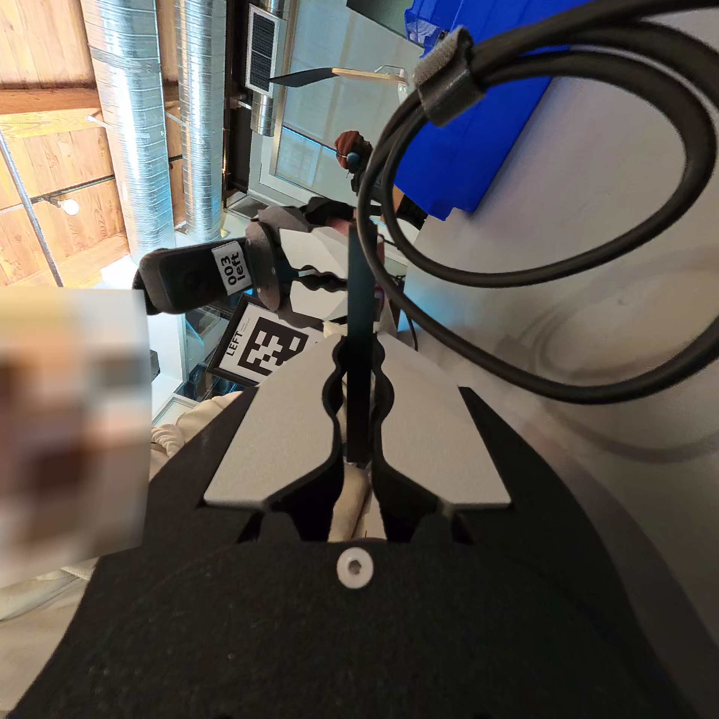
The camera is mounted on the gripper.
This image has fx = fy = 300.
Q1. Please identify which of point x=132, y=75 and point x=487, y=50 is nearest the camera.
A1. point x=487, y=50

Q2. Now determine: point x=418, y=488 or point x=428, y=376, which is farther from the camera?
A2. point x=428, y=376

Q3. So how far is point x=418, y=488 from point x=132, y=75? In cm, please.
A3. 326.6 centimeters

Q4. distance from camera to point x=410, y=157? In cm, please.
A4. 31.8 centimeters

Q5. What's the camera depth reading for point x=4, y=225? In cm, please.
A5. 225.6 centimeters

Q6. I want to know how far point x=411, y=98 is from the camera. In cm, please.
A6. 8.1 centimeters

